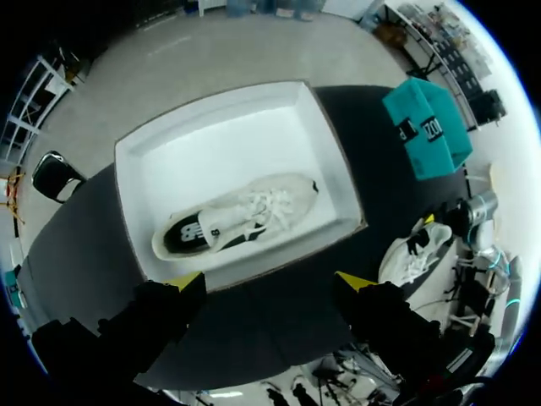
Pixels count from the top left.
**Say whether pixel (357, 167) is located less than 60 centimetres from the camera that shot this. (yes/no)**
yes

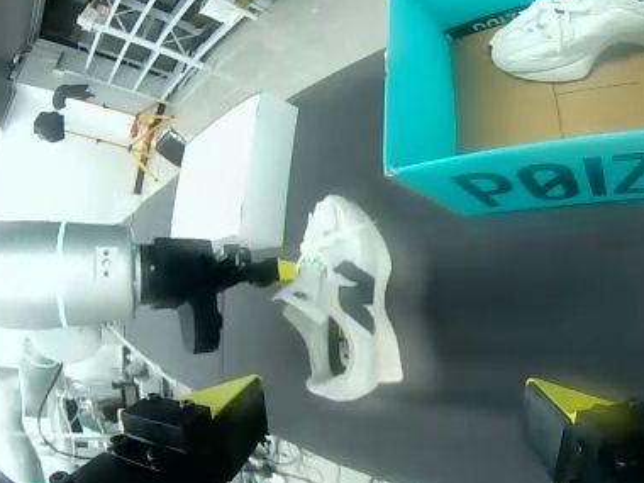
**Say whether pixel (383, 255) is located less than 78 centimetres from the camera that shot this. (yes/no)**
yes

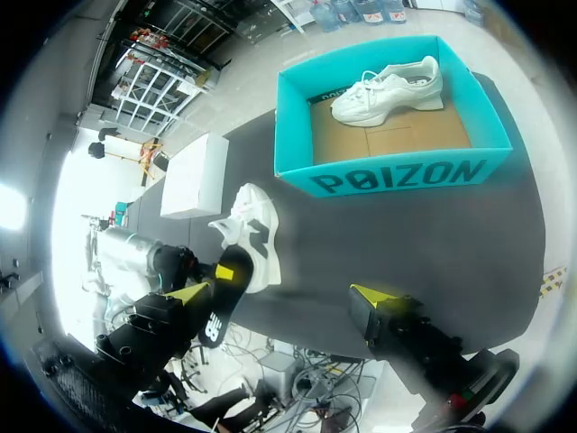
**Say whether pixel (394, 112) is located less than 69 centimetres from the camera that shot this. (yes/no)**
yes

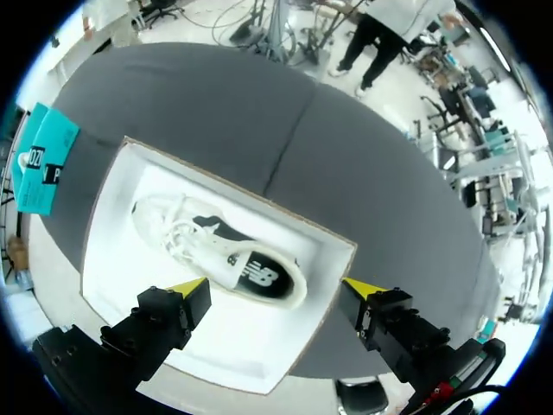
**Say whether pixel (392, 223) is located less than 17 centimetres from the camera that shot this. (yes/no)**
no

